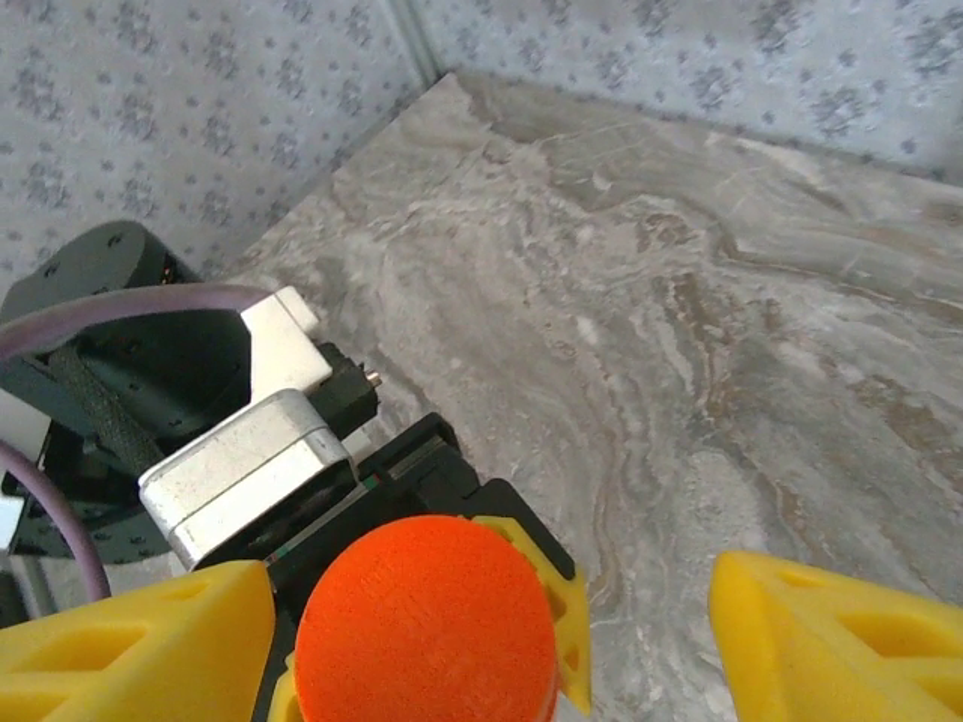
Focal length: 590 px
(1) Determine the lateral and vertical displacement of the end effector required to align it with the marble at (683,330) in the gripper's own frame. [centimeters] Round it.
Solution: right: 15, then down: 10
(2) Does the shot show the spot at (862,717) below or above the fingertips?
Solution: below
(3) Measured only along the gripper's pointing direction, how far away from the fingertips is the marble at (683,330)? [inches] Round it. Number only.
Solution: 14
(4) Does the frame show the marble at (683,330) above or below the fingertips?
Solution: above
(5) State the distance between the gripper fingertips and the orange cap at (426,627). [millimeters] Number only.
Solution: 22
